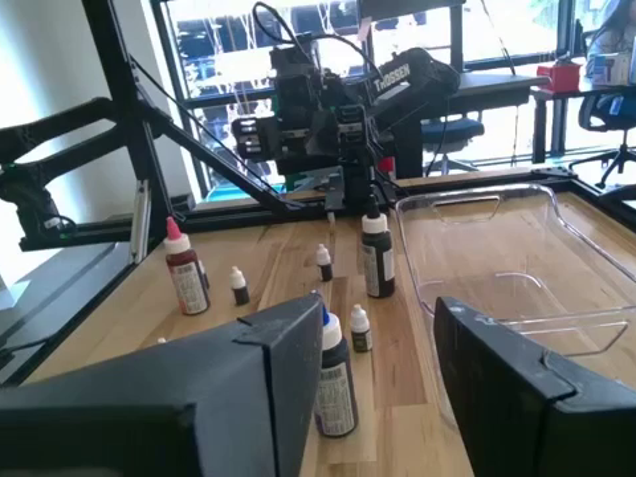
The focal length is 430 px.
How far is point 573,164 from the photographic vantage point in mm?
3100

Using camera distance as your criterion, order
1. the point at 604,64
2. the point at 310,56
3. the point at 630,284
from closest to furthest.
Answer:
1. the point at 630,284
2. the point at 310,56
3. the point at 604,64

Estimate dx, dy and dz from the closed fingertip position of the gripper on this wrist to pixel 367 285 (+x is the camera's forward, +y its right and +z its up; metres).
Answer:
(0.398, 0.042, -0.036)

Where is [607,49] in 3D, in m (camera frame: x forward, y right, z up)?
(2.223, 1.562, 1.021)

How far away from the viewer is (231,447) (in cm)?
4.7

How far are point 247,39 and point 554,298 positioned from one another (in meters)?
3.460

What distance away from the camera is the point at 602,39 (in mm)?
2229

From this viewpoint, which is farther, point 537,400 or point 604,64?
point 604,64

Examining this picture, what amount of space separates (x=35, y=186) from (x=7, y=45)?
2633mm

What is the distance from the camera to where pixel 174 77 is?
11.582 ft

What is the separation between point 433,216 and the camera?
0.708 m

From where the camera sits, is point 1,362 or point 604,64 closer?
point 1,362

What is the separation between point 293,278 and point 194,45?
3.436 meters

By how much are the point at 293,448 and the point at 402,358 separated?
1.123ft

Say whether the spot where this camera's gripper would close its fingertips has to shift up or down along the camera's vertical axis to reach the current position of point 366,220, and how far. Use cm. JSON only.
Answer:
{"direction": "up", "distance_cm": 3.9}

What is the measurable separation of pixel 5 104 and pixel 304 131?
2927mm

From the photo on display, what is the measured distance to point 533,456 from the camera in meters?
0.060

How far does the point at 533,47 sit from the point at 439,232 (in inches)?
128.15

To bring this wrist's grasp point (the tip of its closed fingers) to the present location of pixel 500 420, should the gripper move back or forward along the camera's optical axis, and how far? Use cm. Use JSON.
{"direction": "back", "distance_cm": 3.8}

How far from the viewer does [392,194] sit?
760 mm

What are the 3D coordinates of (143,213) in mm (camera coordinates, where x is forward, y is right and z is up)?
(744, -293, 41)

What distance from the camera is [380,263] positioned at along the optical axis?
48.2cm

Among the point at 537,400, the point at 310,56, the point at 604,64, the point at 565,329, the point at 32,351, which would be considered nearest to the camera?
the point at 537,400

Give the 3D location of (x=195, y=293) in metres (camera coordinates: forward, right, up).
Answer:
(0.517, -0.143, -0.065)

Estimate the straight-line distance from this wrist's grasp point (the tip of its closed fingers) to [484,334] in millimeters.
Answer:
32

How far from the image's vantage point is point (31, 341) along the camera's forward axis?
0.522 m

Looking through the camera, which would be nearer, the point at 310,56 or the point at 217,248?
the point at 310,56
